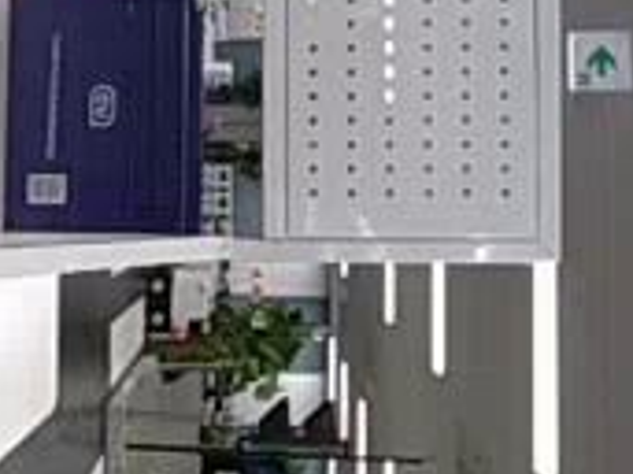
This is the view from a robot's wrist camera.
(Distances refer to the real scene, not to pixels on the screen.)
Find the distance between the spot at pixel (72, 9) and the spot at pixel (612, 346). Roughly is fine. Spell it out.

two hundred eighty-four centimetres

Looking at this photo, what's the depth of the spot at pixel (135, 79)? Roughly is fine. Spell it out.

one hundred thirty-five centimetres

How far is the spot at pixel (612, 346) from me, looking through this camera? Roughly is fine. Spell it out.

three hundred fifty-six centimetres

How much distance separates the camera from the spot at pixel (316, 46)? Roughly is fine. Spell it out.

fifty-four centimetres

what depth is the spot at pixel (72, 9) at
Roughly is fine. Spell it out.

one hundred thirty-five centimetres

i need the depth for the spot at pixel (457, 49)
Roughly is fine. Spell it out.

fifty-five centimetres

